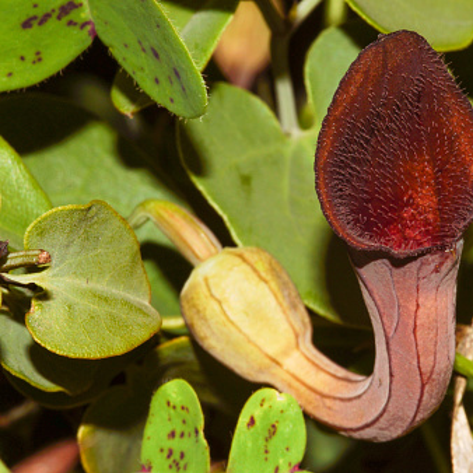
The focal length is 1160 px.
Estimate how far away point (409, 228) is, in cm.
9.2
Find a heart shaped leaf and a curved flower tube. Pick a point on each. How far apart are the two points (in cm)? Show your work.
Heart shaped leaf: pixel (88, 284), depth ~ 8.6 cm
Curved flower tube: pixel (388, 235), depth ~ 9.1 cm
Offset across the image ~ 2.3 cm
Depth offset = 9.1 - 8.6 = 0.5 cm
Distance = sqrt(offset across the image**2 + depth offset**2) = sqrt(2.3**2 + 0.5**2) = 2.4 cm
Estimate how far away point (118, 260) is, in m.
0.09
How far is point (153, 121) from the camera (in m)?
0.12
